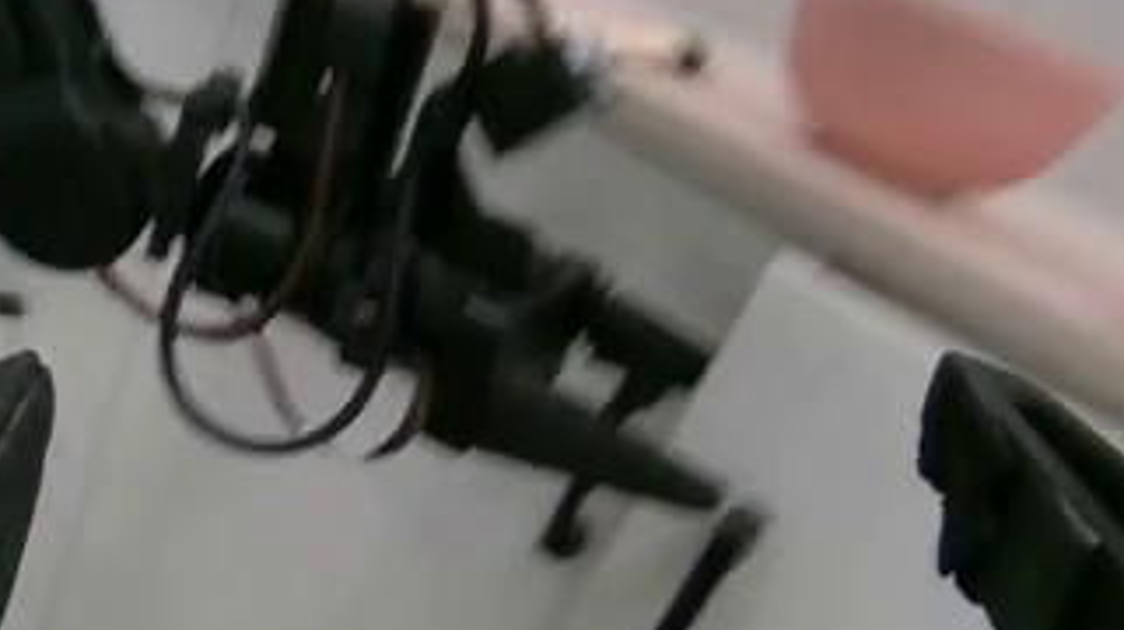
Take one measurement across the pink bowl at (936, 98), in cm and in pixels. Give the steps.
Actual size ≈ 12.2 cm
Opposite edges: (793, 36), (1062, 154)
Size in pixels = √((1062 - 793)² + (154 - 36)²) = 294 px
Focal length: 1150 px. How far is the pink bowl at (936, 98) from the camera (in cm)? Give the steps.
Distance from the camera = focal length × actual size / size in pixels = 1150 × 12.2 / 294 = 47.7 cm
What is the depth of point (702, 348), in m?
0.47
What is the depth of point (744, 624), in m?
0.47
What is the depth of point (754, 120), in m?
0.49
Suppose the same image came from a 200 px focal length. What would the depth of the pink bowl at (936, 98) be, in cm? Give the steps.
Distance from the camera = focal length × actual size / size in pixels = 200 × 12.2 / 294 = 8.3 cm
